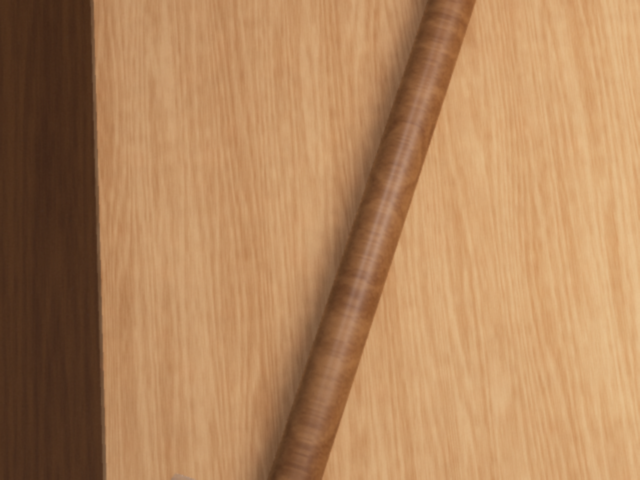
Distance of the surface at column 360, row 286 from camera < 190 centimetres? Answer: Yes
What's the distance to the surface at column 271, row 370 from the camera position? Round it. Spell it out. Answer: Seventy-nine centimetres
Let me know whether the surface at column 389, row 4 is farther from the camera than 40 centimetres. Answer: Yes
